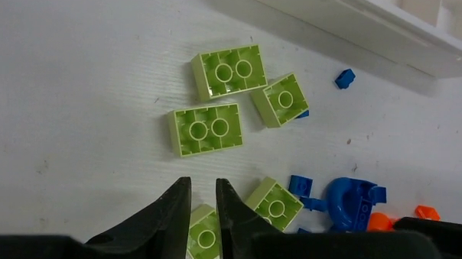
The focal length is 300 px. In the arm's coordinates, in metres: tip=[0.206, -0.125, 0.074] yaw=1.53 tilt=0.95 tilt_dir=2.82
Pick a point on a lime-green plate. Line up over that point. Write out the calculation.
Lime-green plate: pixel (204, 237)
Where the gripper would land: (174, 175)
Error right in the picture ≈ 0.017 m
Error up in the picture ≈ -0.043 m
Picture right, in the arm's axes = (cos(yaw), sin(yaw)) = (cos(1.53), sin(1.53)) = (0.041, 0.999)
Picture up, in the arm's axes = (-sin(yaw), cos(yaw)) = (-0.999, 0.041)
Move = error right * picture right + error up * picture up = 0.017 * (0.041, 0.999) + (-0.043) * (-0.999, 0.041) = (0.044, 0.015) m
Goal = tip + move = (0.206, -0.125) + (0.044, 0.015) = (0.250, -0.110) m
Distance to move = sqrt(0.044^2 + 0.015^2) = 0.046 m
Lined up before moving (within 0.02 m)? 0.046 >= 0.02, so no
